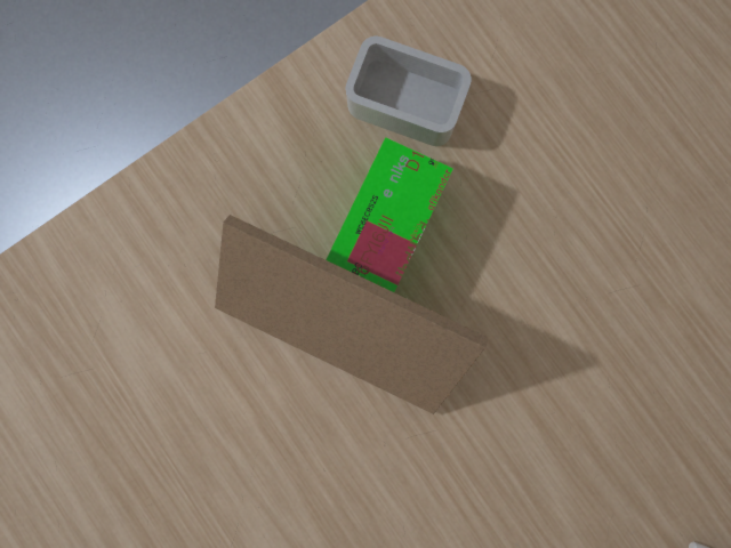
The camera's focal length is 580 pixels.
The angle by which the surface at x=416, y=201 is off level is 0 deg.
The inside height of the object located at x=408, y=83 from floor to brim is 0.025 meters.
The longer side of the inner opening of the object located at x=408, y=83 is 0.064 meters.
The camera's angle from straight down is 5 deg.
